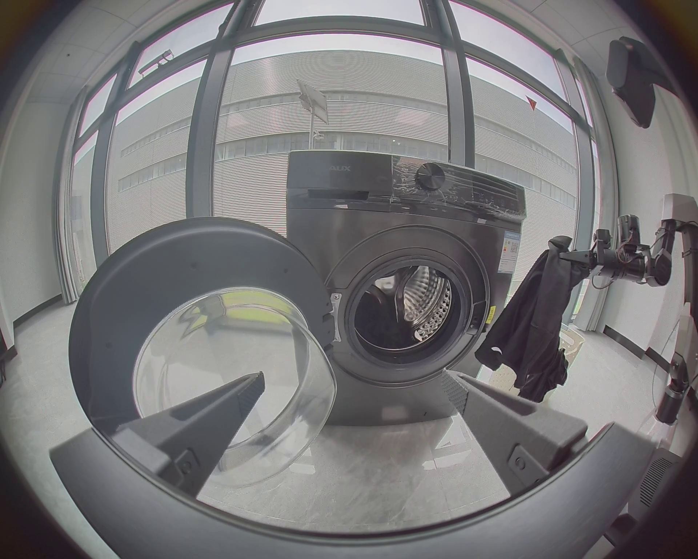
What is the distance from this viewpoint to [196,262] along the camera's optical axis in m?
0.168

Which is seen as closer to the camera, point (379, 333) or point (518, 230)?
point (518, 230)

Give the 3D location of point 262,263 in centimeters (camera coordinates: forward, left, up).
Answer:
(23.8, 11.4, 2.1)

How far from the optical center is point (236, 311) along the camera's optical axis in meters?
0.219

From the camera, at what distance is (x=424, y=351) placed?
522 millimetres

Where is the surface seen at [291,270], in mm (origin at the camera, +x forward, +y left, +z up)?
(281, 86, 13)

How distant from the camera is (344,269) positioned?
405 millimetres

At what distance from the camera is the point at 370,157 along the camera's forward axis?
13.13 inches

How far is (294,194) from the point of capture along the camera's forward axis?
0.349 m

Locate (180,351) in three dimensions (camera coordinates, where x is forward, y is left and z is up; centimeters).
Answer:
(16.2, 19.0, -8.3)

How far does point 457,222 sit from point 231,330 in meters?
0.461

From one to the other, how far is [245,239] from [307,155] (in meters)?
0.237

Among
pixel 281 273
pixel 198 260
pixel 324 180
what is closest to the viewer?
pixel 198 260

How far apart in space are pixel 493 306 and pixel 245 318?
575mm

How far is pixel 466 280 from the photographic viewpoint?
42.2 cm

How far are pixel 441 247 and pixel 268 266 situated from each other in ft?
1.169

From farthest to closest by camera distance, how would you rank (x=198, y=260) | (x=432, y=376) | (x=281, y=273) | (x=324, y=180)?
(x=432, y=376) > (x=324, y=180) > (x=281, y=273) > (x=198, y=260)

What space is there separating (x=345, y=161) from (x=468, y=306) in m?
0.454

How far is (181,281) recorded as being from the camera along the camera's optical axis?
0.159 m

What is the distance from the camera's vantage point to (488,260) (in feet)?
1.302

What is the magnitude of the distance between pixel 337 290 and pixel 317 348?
0.169 meters

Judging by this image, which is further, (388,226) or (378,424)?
(378,424)

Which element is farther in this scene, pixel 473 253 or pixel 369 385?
pixel 369 385
